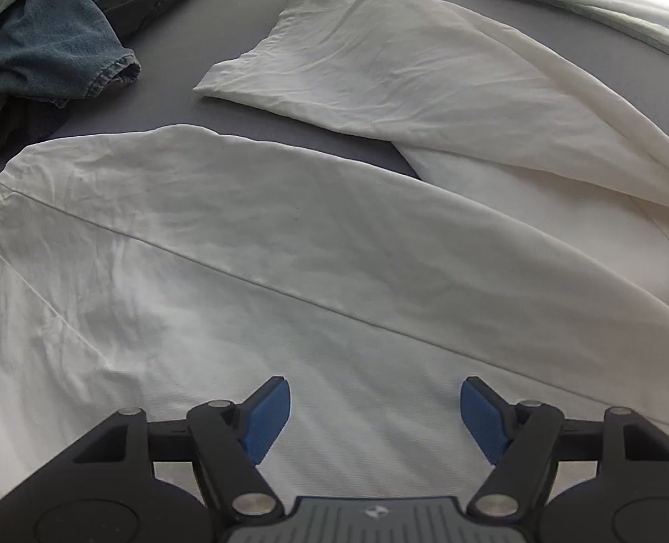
### How much farther into the scene does pixel x=397, y=332 lie than pixel x=404, y=463?
[A] 1.4 cm
[B] 2.5 cm
[C] 0.8 cm
B

### The grey table at pixel x=244, y=21 vs the white shirt at pixel x=277, y=262, which is nearer the lens?
[A] the white shirt
[B] the grey table
A

### For this image, determine the depth of pixel x=174, y=2.
[A] 46.5 cm
[B] 24.1 cm
A

